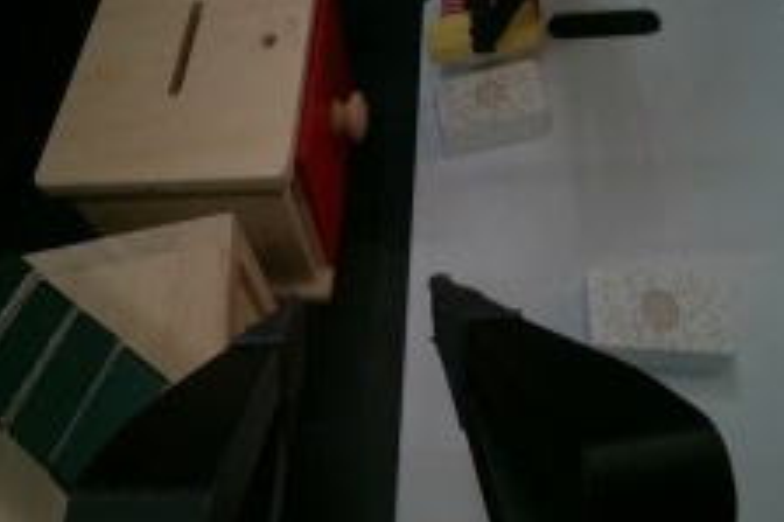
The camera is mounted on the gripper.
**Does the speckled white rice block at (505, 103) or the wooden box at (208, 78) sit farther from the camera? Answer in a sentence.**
The speckled white rice block sits farther back.

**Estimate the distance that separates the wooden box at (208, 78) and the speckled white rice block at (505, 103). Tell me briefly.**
Somewhere around 7 in.

